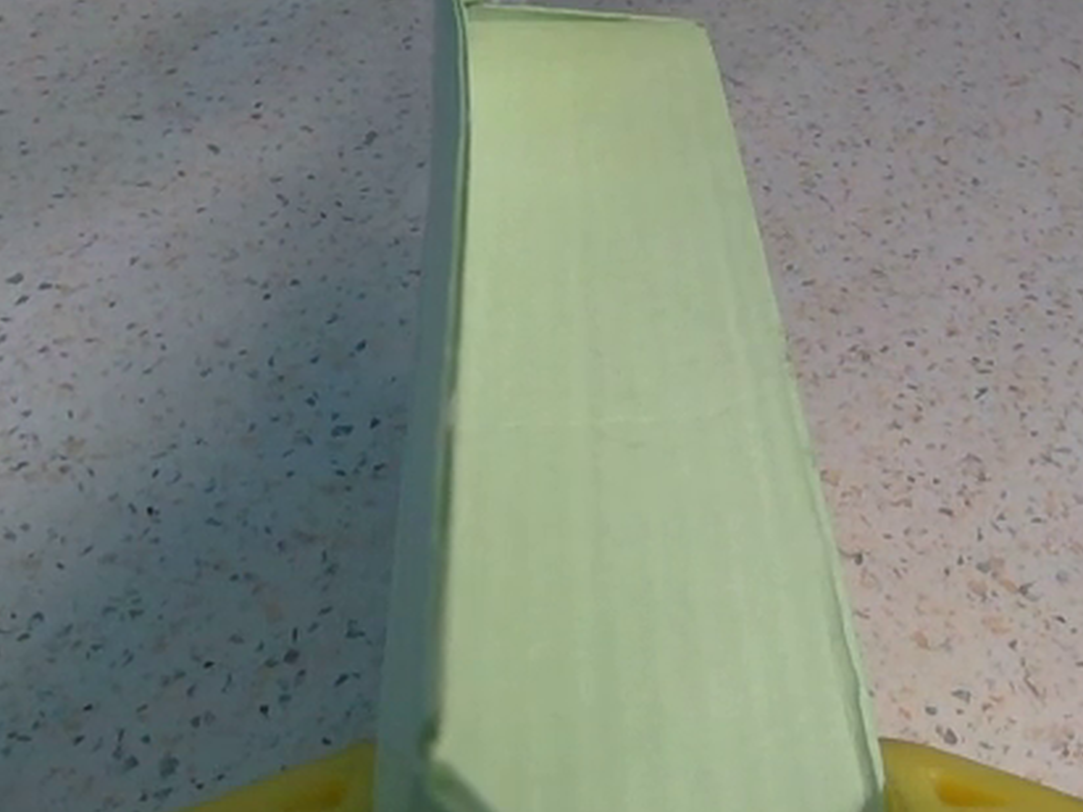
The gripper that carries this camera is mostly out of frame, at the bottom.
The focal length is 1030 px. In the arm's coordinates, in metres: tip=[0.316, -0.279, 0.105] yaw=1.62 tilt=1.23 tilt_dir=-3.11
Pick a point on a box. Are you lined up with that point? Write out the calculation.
Box: at (608, 455)
Going straight down, the gripper lands at: (634, 802)
Gap right in the image ≈ -0.004 m
Gap up in the image ≈ 0.026 m
Image right, in the arm's axes = (cos(yaw), sin(yaw)) = (cos(1.62), sin(1.62)) = (-0.049, 0.999)
Image up, in the arm's axes = (-sin(yaw), cos(yaw)) = (-0.999, -0.049)
Move = gap right × image right + gap up × image up = -0.004 × (-0.049, 0.999) + 0.026 × (-0.999, -0.049) = (-0.026, -0.005) m
Goal = tip + move = (0.316, -0.279) + (-0.026, -0.005) = (0.290, -0.284) m
Distance to move = √((-0.026)² + (-0.005)²) = 0.026 m
Lined up (within 0.02 m)? 0.026 ≥ 0.02, so no
